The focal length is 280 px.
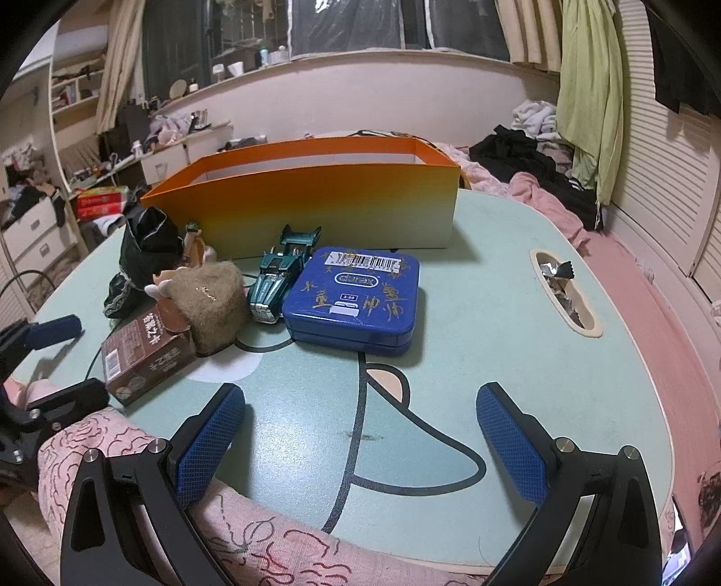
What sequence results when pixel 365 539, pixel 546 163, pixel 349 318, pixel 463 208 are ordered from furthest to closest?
pixel 546 163, pixel 463 208, pixel 349 318, pixel 365 539

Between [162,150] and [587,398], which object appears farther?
[162,150]

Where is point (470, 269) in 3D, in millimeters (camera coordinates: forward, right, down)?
(191, 81, -27)

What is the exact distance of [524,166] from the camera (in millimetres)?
818

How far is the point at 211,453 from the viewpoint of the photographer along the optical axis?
75 mm

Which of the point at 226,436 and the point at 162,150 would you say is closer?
the point at 226,436

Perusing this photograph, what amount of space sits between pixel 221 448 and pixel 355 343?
0.077 metres

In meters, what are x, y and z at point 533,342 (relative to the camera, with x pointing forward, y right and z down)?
(0.138, 0.101, 0.021)

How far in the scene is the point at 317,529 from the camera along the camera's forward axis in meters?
0.073

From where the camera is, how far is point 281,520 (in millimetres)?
70

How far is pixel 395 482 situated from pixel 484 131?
4.886ft

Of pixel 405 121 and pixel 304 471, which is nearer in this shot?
pixel 304 471

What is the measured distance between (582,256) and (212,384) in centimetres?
79.1

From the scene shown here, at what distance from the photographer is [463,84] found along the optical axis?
0.947 meters

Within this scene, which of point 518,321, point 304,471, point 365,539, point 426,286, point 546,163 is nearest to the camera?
point 365,539

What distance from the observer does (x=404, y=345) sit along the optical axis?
130mm

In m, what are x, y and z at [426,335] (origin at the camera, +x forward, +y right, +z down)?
(0.147, 0.036, 0.016)

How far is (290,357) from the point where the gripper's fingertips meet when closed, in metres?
0.039

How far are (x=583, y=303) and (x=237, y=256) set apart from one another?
271 millimetres

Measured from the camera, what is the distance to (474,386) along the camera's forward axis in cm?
12.1

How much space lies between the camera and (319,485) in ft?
0.296

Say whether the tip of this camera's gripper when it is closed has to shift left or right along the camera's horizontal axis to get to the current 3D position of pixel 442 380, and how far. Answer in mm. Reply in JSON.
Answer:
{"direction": "right", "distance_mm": 38}

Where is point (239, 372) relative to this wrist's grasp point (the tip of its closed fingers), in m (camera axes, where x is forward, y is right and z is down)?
(0.001, -0.063, -0.003)

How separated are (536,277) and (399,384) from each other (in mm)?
144

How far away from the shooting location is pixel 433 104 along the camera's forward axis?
41.78 inches

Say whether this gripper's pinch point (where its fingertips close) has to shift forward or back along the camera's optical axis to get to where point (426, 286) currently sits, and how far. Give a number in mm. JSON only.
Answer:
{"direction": "forward", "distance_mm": 49}

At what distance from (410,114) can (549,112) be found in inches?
27.41
